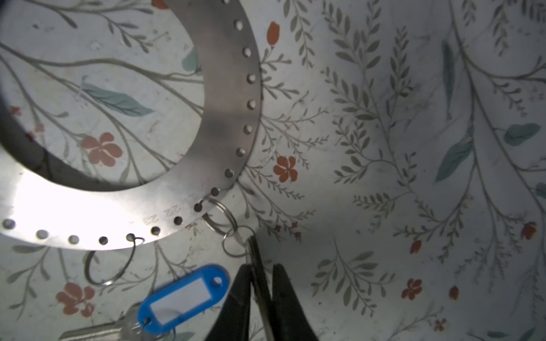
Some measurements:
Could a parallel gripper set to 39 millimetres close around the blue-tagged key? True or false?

True

